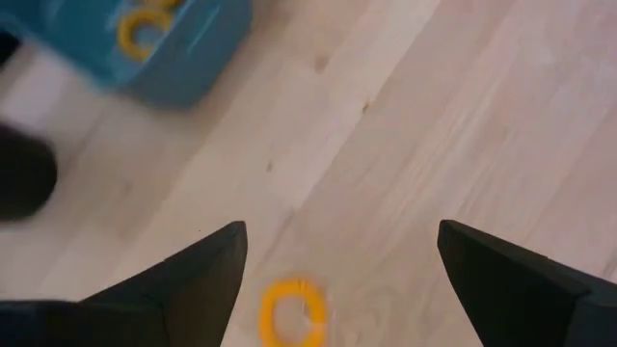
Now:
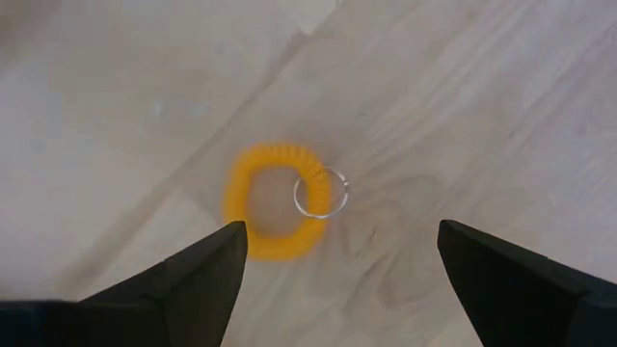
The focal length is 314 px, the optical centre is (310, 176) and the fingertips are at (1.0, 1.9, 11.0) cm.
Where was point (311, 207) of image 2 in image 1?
[314, 318]
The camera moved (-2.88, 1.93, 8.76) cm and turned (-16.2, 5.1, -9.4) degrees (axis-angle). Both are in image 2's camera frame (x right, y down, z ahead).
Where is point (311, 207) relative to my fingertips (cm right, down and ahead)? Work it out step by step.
Match in image 1: (314, 318)
Lens distortion: small
Without the rotation = (314, 318) rotated by (16.2, -5.1, 9.4) degrees = (272, 218)
Disparity in x = 272 − 311 = -39 px
Pixels from centre = 272 − 310 = -38 px
Depth = (focal length × move right − pixels from centre × move ahead) / disparity = (314 × (-2.88) − (-38) × 8.76) / (-39) = (-904.32 − (-332.88)) / (-39) = -571.44 / (-39) = 14.7 cm
Right of the camera = (x − centre x) × depth / focal length = (311 − 310) × 14.7 / 314 = 0.0 cm
Down from the camera = (y − centre y) × depth / focal length = (207 − 176) × 14.7 / 314 = 1.5 cm
From the fingertips = (right, down, depth) − fingertips = (0.0, 1.5, 14.7) − (1.0, 1.9, 11.0) = (-1.0, -0.4, 3.7) cm
If I closed now, would that point be between the fingertips? no
